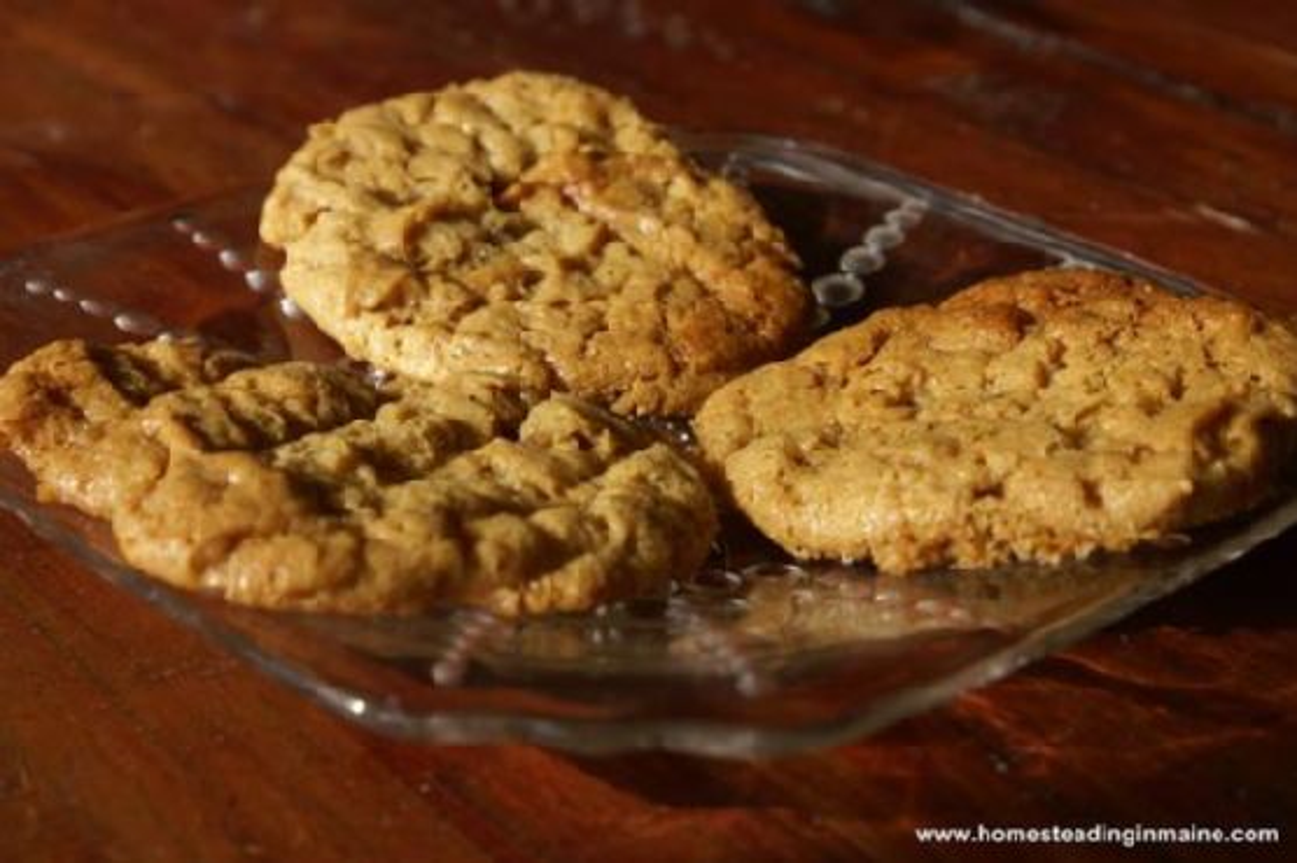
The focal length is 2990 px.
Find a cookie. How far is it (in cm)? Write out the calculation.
Position in the image: (533, 246)
Opposite edges: (271, 194), (803, 306)
Size in the image = √((803 − 271)² + (306 − 194)²) = 544 px
Physical size ≈ 7.0 cm
Depth = focal length × physical size ÷ size in the image = 2990 × 7.0 ÷ 544 = 38.5 cm
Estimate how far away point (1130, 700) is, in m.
0.332
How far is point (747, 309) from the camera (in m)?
0.379
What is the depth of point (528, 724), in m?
0.297
